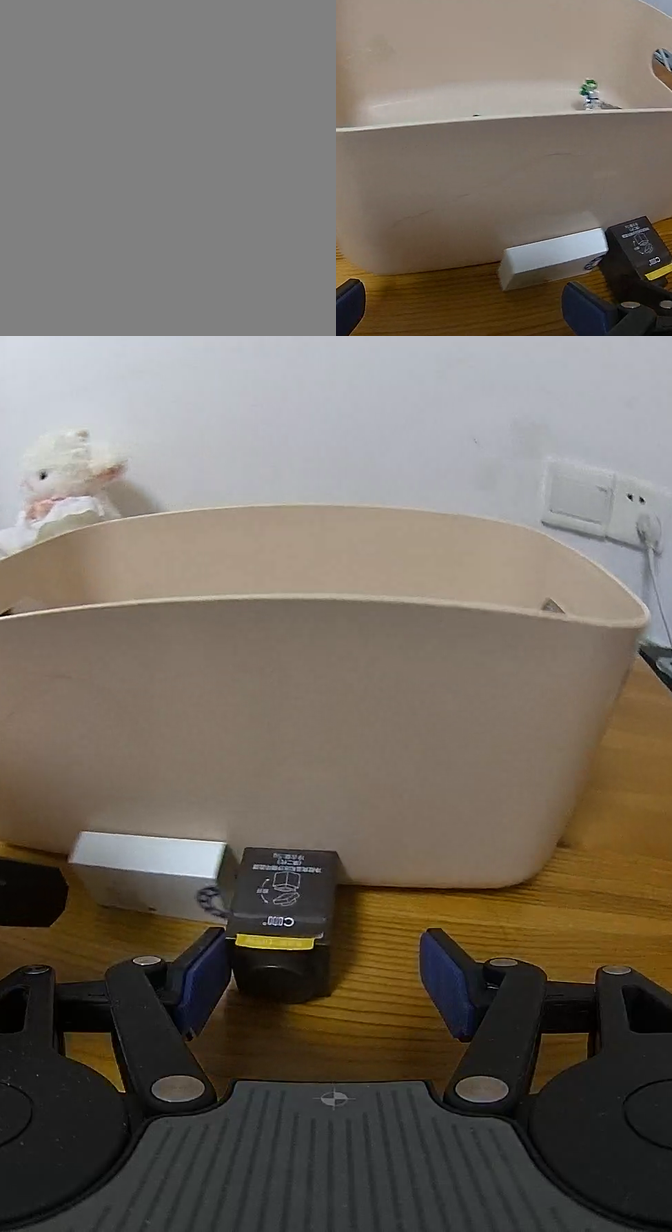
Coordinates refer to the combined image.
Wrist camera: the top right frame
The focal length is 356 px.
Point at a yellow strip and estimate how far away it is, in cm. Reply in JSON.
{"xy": [661, 272], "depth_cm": 18.1}
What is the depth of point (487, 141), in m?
0.12
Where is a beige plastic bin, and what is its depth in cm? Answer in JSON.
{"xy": [512, 184], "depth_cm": 14.7}
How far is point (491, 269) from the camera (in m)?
0.21
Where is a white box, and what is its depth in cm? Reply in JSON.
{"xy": [553, 263], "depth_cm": 18.6}
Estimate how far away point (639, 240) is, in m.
0.20
